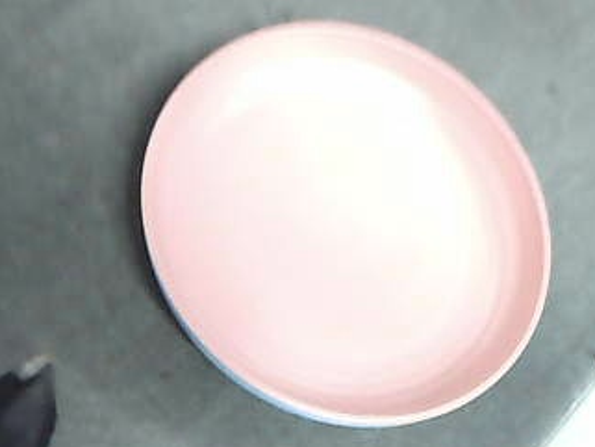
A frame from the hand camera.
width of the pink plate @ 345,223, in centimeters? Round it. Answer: 20 centimeters.
